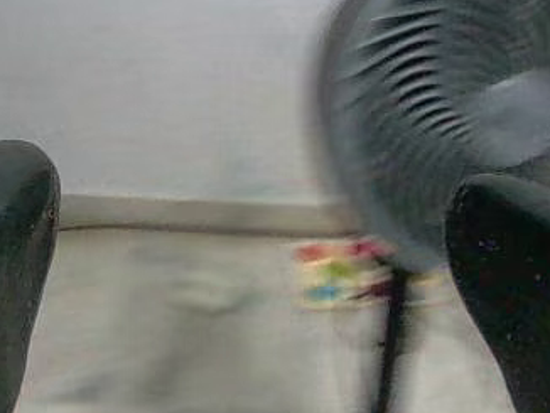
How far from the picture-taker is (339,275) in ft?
4.33

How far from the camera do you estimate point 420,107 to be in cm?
46.9

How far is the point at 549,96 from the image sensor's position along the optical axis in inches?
18.66

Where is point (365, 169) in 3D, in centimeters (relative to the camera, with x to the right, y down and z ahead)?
(6.2, -2.7, 48.8)

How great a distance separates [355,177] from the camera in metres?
0.49

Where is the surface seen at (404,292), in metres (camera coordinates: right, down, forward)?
(0.121, 0.080, 0.679)

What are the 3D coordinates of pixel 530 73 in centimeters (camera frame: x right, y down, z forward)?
(16.8, -8.9, 46.6)

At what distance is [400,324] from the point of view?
70.2 cm

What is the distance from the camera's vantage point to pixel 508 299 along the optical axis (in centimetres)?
9.2

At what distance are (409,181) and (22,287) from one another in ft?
1.43

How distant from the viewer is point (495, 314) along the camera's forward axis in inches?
3.77

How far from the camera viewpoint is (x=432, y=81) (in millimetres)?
459

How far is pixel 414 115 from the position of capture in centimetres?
47.0
